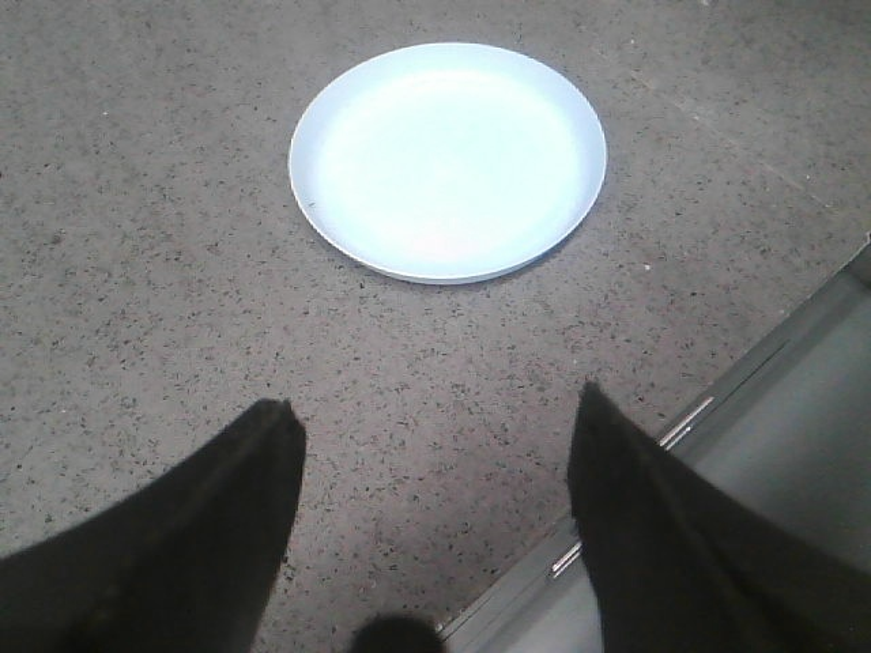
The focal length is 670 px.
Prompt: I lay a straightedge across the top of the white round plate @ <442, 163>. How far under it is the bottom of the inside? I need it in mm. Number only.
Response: 15

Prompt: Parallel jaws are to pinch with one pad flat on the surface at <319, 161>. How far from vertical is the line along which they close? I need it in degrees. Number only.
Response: 25

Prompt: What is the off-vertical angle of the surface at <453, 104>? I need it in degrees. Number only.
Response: 90

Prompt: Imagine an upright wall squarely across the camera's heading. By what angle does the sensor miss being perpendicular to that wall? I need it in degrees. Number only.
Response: 30

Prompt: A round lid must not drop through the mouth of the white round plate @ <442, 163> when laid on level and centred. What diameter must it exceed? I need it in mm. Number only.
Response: 173

